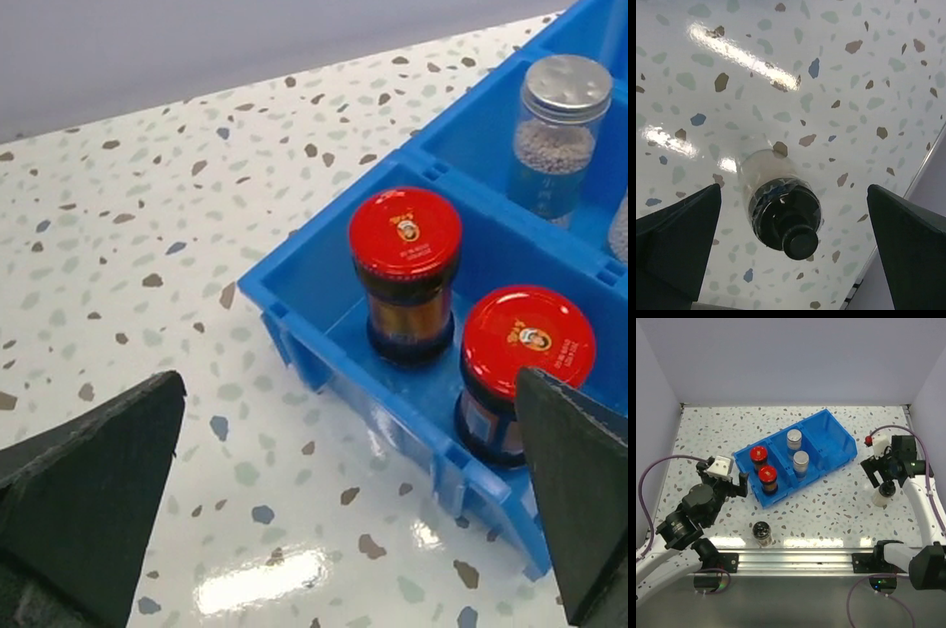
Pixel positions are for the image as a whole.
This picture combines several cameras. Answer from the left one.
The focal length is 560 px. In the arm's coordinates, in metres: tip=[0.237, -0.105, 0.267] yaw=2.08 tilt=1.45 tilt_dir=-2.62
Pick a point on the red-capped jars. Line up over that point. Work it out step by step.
Red-capped jars: at (406, 275)
Going straight down, the gripper lands at: (400, 552)
Offset right in the picture ≈ 0.013 m
Offset up in the picture ≈ 0.121 m
Picture right, in the arm's axes = (cos(yaw), sin(yaw)) = (cos(2.08), sin(2.08)) = (-0.487, 0.873)
Picture up, in the arm's axes = (-sin(yaw), cos(yaw)) = (-0.873, -0.487)
Move = offset right × picture right + offset up × picture up = 0.013 × (-0.487, 0.873) + 0.121 × (-0.873, -0.487) = (-0.112, -0.048) m
Goal = tip + move = (0.237, -0.105) + (-0.112, -0.048) = (0.125, -0.153) m
Length of the move = √((-0.112)² + (-0.048)²) = 0.122 m
Lined up to begin with (within 0.02 m)? 0.122 ≥ 0.02, so no
